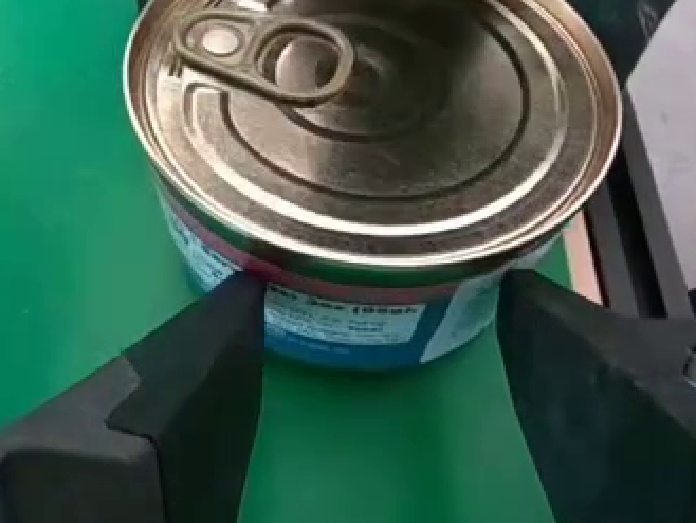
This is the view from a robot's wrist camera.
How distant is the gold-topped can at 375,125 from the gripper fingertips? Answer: Approximately 27mm.
